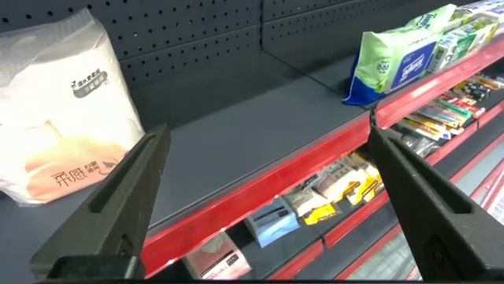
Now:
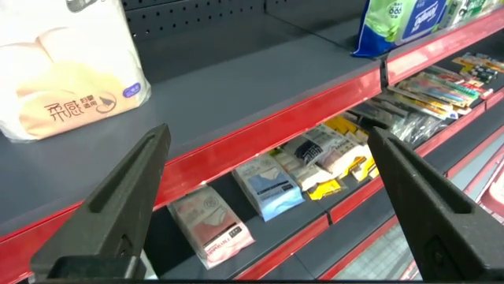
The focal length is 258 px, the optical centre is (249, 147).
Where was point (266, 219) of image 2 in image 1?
[262, 246]
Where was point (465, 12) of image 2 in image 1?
[451, 57]
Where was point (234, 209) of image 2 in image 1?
[231, 236]
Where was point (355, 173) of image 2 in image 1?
[350, 197]
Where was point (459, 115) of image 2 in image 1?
[452, 135]
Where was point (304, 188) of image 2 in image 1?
[299, 214]
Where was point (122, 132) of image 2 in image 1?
hidden
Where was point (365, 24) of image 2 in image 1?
[355, 76]
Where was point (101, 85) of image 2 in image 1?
[104, 152]
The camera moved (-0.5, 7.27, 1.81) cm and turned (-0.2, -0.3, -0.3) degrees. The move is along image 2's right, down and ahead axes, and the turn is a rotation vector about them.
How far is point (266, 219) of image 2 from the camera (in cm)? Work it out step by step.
In image 1: (262, 246)
Lens distortion: small
With the camera's turn undone = (262, 246) rotated by (0.2, 0.3, 0.3) degrees = (263, 245)
Shift in y = 245 - 219 = 26 px
Pixels from centre = 245 - 147 = 98 px
Depth = (focal length * move down - pixels from centre * move ahead) / shift = (258 * 7.27 - 98 * 1.81) / 26 = (1875.66 - 177.38) / 26 = 1698.28 / 26 = 65.3 cm
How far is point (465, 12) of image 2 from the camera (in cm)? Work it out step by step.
In image 1: (451, 57)
Lens distortion: small
With the camera's turn undone = (451, 57) rotated by (0.2, 0.3, 0.3) degrees = (454, 57)
Shift in y = 57 - 12 = 45 px
Pixels from centre = 57 - 147 = -90 px
Depth = (focal length * move down - pixels from centre * move ahead) / shift = (258 * 7.27 - (-90) * 1.81) / 45 = (1875.66 - (-162.9)) / 45 = 2038.56 / 45 = 45.3 cm
